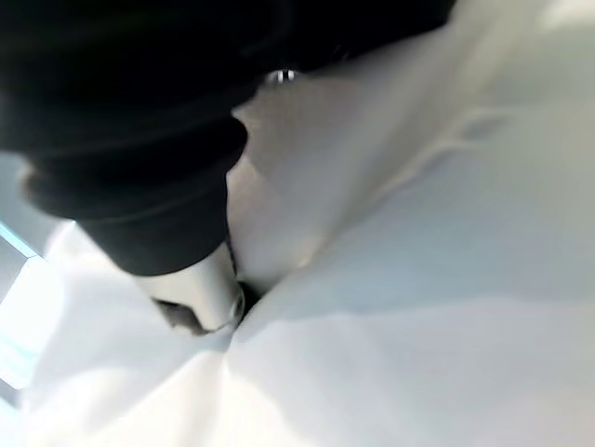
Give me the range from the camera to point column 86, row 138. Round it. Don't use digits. Eight centimetres.
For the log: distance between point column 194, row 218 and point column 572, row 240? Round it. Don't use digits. Seventeen centimetres.
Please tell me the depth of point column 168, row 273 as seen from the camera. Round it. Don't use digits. Ten centimetres.
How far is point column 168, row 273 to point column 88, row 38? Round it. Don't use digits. Seven centimetres.
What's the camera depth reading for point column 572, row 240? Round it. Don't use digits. Thirteen centimetres.
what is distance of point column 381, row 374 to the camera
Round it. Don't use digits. Ten centimetres.
